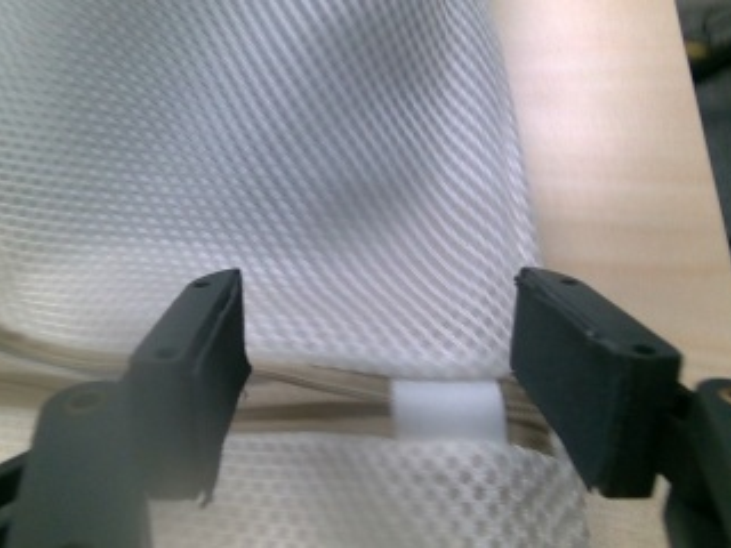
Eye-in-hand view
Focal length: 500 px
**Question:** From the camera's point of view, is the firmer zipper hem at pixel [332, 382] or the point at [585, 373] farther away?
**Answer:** the firmer zipper hem at pixel [332, 382]

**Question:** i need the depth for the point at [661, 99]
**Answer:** 20.4cm

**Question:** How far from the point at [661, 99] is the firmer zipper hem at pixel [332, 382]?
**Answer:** 17.3cm

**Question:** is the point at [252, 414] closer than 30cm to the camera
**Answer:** yes

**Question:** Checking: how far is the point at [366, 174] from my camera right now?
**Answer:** 16.8cm

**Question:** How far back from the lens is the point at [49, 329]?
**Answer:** 16.0cm

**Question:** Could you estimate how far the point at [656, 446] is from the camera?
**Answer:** 7.7cm

